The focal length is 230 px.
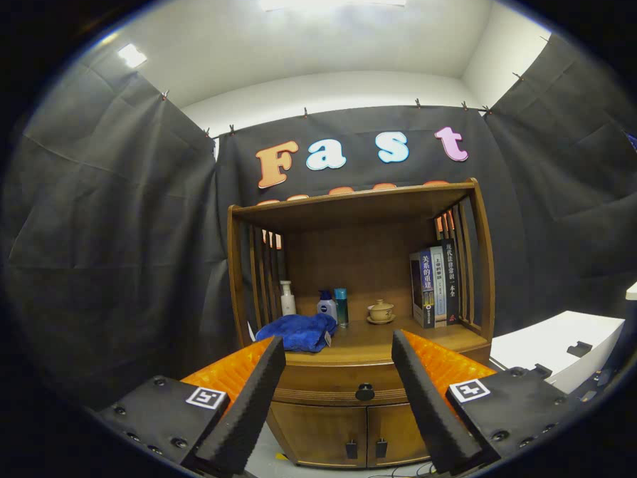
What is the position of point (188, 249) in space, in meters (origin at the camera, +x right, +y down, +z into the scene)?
(-0.669, 0.059, 1.071)

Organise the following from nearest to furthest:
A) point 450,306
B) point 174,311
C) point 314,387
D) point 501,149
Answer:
point 314,387, point 450,306, point 174,311, point 501,149

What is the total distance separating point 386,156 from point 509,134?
103.0 cm

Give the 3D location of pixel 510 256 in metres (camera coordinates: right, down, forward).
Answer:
(1.108, 0.108, 1.011)

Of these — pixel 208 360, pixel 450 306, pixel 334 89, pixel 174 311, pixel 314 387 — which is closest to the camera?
pixel 314 387

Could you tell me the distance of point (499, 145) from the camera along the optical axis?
119.8 centimetres

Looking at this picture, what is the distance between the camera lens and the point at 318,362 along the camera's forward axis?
44.8 cm

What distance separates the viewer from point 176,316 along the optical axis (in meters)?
0.862

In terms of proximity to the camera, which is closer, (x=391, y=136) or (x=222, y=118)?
(x=391, y=136)

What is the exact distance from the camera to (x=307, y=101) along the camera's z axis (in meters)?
1.632

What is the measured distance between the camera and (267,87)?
178.6 cm

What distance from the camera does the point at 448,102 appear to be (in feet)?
4.724

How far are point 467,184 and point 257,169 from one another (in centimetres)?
131.4

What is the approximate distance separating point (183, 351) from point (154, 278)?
0.407m

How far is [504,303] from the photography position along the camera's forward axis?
957 mm

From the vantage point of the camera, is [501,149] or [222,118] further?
[222,118]

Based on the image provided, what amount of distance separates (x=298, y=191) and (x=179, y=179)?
0.714 meters

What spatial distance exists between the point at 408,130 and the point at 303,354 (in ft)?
5.188

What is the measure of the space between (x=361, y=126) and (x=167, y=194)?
129.8cm

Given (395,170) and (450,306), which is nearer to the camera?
(450,306)

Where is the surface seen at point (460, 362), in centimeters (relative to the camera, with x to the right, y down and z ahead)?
(7.0, 7.1, 8.5)

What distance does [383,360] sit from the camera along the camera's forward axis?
0.418 meters

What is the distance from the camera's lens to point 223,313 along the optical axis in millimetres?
1168
